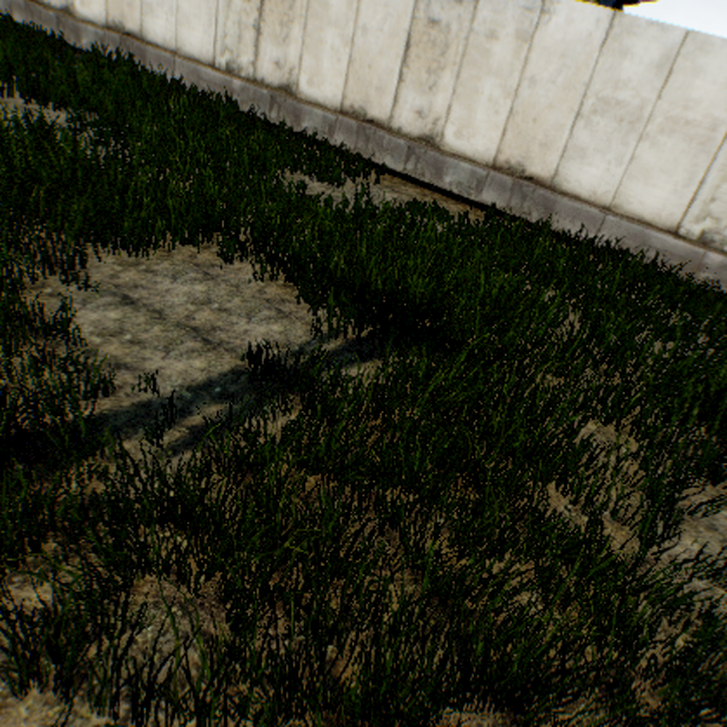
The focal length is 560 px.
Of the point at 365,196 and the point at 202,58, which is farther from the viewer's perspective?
the point at 202,58

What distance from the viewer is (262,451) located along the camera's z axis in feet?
12.0

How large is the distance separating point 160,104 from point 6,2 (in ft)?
30.0

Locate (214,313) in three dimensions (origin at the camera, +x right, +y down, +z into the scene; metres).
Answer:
(-1.42, -0.48, 5.47)

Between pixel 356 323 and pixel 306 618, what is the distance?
3289 millimetres

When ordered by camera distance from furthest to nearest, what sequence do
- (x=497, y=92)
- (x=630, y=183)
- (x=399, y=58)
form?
(x=399, y=58) > (x=497, y=92) > (x=630, y=183)

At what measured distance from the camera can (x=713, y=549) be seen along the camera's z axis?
403 cm

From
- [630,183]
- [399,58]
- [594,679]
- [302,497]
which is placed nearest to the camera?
[594,679]

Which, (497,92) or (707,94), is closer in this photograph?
(707,94)

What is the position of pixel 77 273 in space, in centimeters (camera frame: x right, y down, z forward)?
(-252, -80, 513)

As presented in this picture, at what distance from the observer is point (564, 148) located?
10136 mm

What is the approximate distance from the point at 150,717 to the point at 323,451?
170cm

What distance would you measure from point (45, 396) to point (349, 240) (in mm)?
4345

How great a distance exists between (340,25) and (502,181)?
15.3 feet

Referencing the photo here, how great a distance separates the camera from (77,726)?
234 centimetres

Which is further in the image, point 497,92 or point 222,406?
point 497,92

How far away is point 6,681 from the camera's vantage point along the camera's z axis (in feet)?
7.48

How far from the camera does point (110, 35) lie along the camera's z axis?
49.0 feet

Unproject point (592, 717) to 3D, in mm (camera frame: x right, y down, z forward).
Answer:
(1185, 1826, 2753)

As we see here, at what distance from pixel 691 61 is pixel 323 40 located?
7169 millimetres

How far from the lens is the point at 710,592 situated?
3.65 metres

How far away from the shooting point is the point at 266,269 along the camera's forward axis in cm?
621

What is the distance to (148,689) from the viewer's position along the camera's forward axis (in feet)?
7.36
